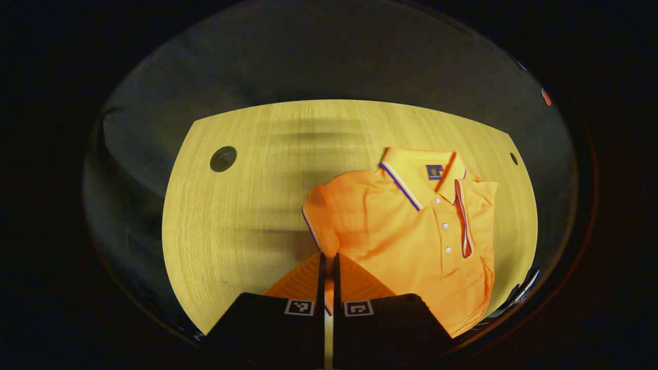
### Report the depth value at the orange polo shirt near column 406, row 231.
0.220 m.

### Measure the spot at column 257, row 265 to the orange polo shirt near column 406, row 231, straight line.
0.230 m.

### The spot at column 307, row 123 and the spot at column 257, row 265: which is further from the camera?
The spot at column 307, row 123.

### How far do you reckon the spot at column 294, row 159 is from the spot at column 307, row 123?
0.101 m.

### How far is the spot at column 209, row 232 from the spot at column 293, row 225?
0.155 m.

